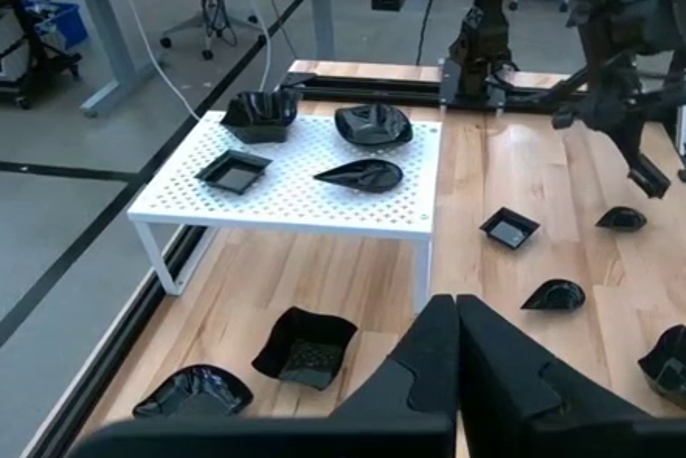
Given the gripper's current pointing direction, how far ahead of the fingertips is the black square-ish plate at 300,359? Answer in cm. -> The forward offset of the black square-ish plate at 300,359 from the gripper's fingertips along the tool axis is 35.2cm.
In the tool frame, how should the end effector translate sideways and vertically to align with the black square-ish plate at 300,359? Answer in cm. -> The alignment correction needed for the black square-ish plate at 300,359 in gripper coordinates is 12.9cm to the left and 24.6cm down.
